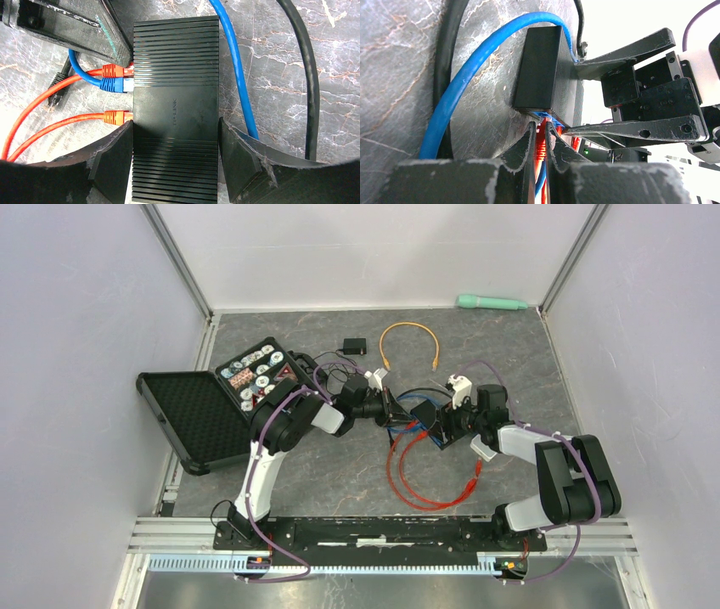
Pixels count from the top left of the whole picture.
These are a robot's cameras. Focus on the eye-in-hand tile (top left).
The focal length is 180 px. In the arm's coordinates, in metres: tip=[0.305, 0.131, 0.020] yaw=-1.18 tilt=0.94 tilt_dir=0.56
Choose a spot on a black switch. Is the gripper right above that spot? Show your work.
Black switch: pixel (175, 106)
Going straight down, the gripper lands at: (177, 123)
Error right in the picture: about 0.002 m
Error up in the picture: about 0.013 m
Picture right, in the arm's axes = (cos(yaw), sin(yaw)) = (cos(-1.18), sin(-1.18)) = (0.381, -0.925)
Picture up, in the arm's axes = (-sin(yaw), cos(yaw)) = (0.925, 0.381)
Move = error right * picture right + error up * picture up = 0.002 * (0.381, -0.925) + 0.013 * (0.925, 0.381) = (0.013, 0.003) m
Target = tip + move = (0.305, 0.131) + (0.013, 0.003) = (0.318, 0.134) m
Distance to move = sqrt(0.013^2 + 0.003^2) = 0.013 m
Lined up (within 0.02 m)? 0.013 < 0.02, so yes
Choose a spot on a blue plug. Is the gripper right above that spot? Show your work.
Blue plug: pixel (113, 85)
Going straight down, the gripper lands at: (177, 123)
Error right in the picture: about -0.053 m
Error up in the picture: about 0.032 m
Picture right, in the arm's axes = (cos(yaw), sin(yaw)) = (cos(-1.18), sin(-1.18)) = (0.381, -0.925)
Picture up, in the arm's axes = (-sin(yaw), cos(yaw)) = (0.925, 0.381)
Move = error right * picture right + error up * picture up = -0.053 * (0.381, -0.925) + 0.032 * (0.925, 0.381) = (0.009, 0.061) m
Target = tip + move = (0.305, 0.131) + (0.009, 0.061) = (0.314, 0.192) m
Distance to move = sqrt(0.009^2 + 0.061^2) = 0.062 m
Lined up (within 0.02 m)? 0.062 >= 0.02, so no
